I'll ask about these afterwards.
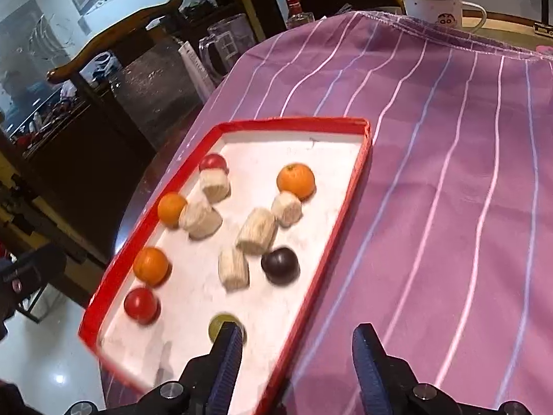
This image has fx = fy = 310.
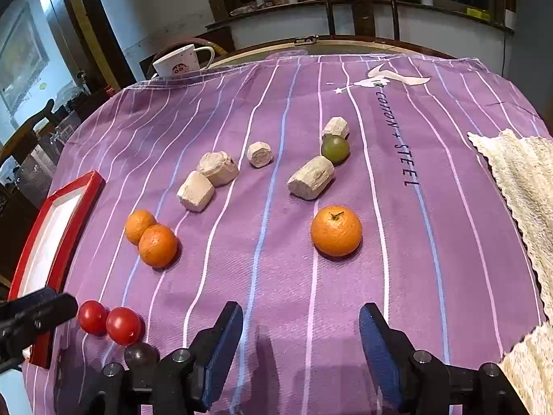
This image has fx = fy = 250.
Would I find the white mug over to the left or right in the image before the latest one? right
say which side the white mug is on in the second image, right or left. left
